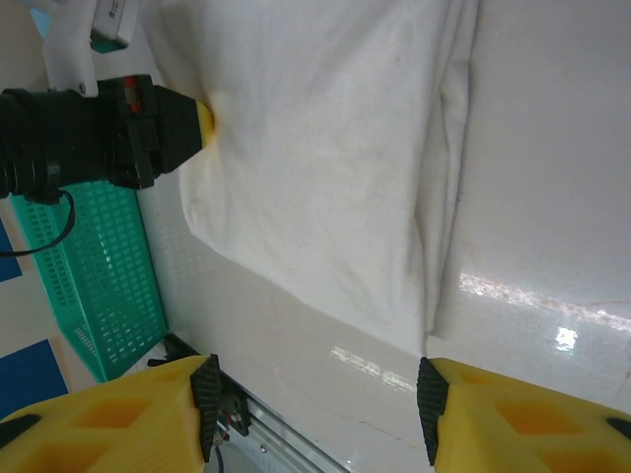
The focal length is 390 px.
What is the distance between the camera and the point at (384, 48), in millimeters? -> 200 mm
Check if the point at (499, 319) is closer to camera than the point at (235, 398). (Y/N) -> Y
The point at (95, 133) and the point at (176, 306): which is further from the camera? -> The point at (176, 306)
Between the point at (25, 239) and the point at (92, 269), what's closest to the camera? -> The point at (92, 269)
